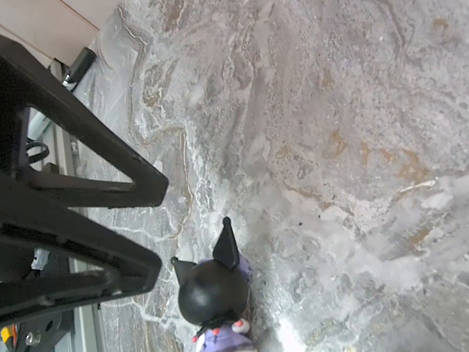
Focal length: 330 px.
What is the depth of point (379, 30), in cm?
18.2
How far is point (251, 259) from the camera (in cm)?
18.7
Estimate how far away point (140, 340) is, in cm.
22.0
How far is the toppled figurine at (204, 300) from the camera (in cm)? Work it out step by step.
Physical size ≈ 3.3 cm
Edges: (179, 307), (248, 290)
Size in pixels = √((248 − 179)² + (307 − 290)²) = 71 px
Distance from the camera = focal length × physical size ÷ size in pixels = 330 × 3.3 ÷ 71 = 15.3 cm
